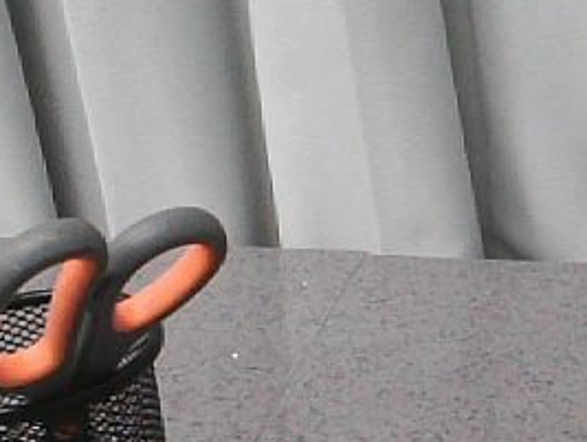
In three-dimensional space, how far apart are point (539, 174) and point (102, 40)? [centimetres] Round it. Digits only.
28
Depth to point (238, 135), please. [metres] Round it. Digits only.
0.69
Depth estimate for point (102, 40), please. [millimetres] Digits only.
669
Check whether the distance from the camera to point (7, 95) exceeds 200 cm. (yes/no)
No
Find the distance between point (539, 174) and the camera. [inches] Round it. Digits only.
26
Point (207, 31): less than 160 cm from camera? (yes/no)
Yes
